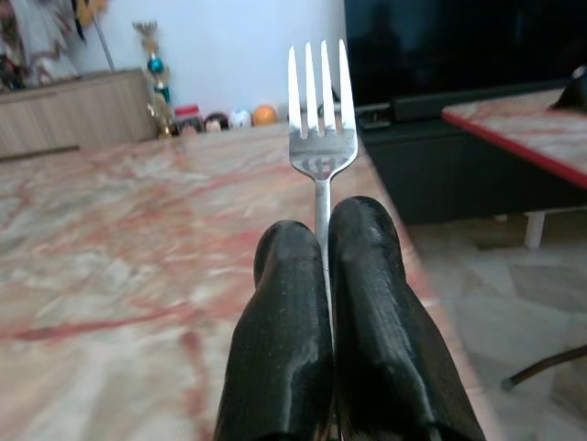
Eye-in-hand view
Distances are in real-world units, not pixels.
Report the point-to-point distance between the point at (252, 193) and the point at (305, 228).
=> I get 16.6 inches.
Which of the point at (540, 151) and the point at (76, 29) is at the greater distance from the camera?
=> That would be the point at (76, 29).
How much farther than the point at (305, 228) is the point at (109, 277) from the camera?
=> Something like 10.0 inches.
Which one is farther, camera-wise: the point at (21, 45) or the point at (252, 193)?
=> The point at (21, 45) is the more distant one.
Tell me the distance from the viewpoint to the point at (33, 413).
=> It's 8.7 inches away.
